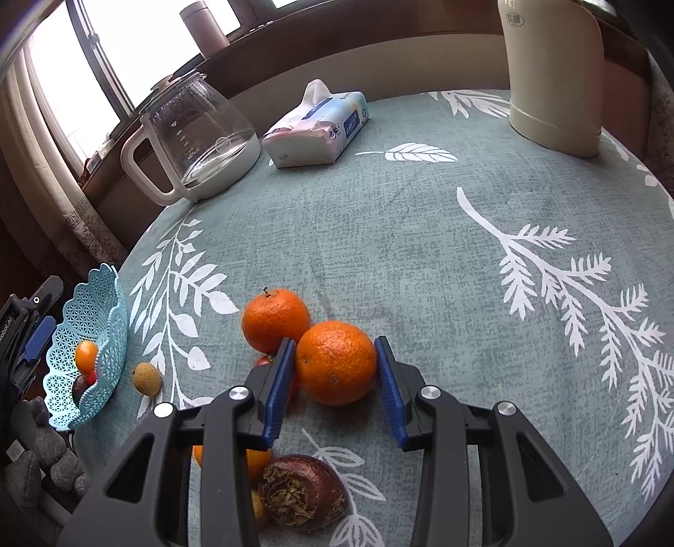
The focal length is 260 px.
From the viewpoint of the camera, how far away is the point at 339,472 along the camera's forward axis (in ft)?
0.330

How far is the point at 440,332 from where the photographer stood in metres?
0.125

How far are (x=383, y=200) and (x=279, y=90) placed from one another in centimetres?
41.5

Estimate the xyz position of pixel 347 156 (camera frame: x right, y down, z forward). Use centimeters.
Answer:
(1.4, -13.4, 26.4)

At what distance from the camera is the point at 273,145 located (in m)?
0.276

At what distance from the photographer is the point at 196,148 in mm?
309

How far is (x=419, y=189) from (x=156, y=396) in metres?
0.276

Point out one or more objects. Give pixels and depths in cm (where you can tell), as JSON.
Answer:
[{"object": "small red fruit", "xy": [263, 361]}, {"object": "large orange", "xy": [335, 361], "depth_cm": 10.2}]

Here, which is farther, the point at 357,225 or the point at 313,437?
the point at 357,225

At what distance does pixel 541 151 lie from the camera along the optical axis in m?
0.174

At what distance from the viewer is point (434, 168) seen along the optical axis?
197 mm

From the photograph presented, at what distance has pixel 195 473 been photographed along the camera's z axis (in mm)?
114

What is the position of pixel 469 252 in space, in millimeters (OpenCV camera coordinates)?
(83, -16, 144)

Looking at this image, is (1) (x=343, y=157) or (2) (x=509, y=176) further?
(1) (x=343, y=157)

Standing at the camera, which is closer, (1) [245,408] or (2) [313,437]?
(1) [245,408]

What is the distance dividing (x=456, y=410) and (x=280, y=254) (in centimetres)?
16.9

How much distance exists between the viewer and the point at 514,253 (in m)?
0.131

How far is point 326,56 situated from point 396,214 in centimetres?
41.1
